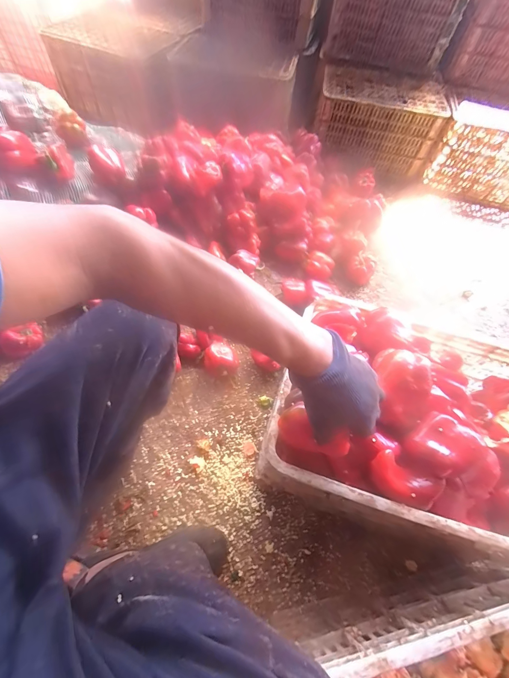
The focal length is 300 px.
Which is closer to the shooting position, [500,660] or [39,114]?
[500,660]

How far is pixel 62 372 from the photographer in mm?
369

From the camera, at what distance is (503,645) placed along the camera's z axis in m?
0.386

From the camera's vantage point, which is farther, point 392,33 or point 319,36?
point 319,36

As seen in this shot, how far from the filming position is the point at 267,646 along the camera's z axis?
289 millimetres

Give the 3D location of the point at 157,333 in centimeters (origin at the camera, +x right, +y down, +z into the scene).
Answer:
(-12.8, -0.7, 39.9)

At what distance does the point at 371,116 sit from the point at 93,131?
115.0 cm

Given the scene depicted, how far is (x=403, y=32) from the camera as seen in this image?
1278 mm

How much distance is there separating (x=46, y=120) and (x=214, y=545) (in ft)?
5.818

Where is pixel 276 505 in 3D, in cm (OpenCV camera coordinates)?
(4.7, 35.6, 64.6)

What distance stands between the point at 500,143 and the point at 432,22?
590 mm

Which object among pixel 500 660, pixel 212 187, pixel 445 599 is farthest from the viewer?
pixel 212 187

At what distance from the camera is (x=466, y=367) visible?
0.636 metres

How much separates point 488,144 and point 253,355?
4.178ft

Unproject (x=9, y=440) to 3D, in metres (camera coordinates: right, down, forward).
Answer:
(-0.286, 0.118, 0.352)

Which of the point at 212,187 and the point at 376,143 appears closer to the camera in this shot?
the point at 212,187

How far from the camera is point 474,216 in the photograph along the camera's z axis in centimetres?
126.8

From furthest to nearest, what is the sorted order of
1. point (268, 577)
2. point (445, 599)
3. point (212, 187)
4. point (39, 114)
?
point (39, 114) > point (212, 187) > point (268, 577) > point (445, 599)

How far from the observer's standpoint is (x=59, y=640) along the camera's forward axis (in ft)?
0.978

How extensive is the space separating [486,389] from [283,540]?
1.695 ft

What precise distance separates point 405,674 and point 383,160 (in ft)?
5.298

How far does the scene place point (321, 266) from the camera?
0.967m

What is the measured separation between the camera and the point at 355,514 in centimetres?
61.3
